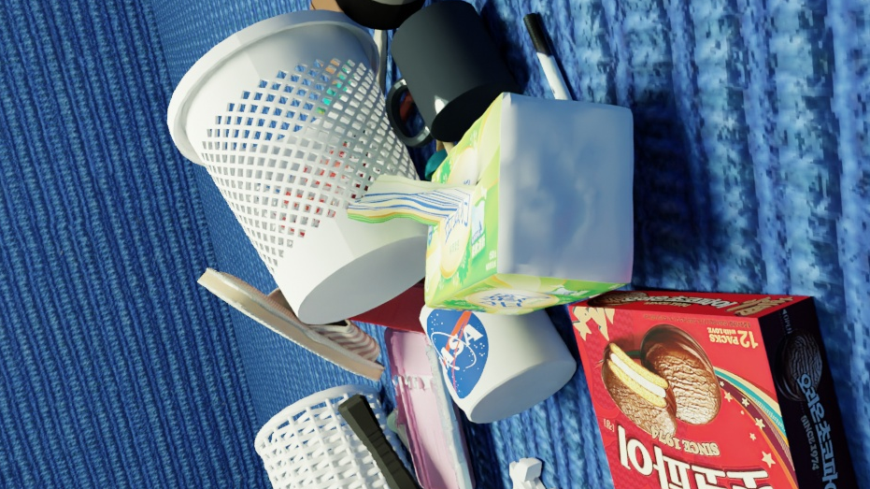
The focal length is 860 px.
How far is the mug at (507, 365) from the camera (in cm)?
67.9
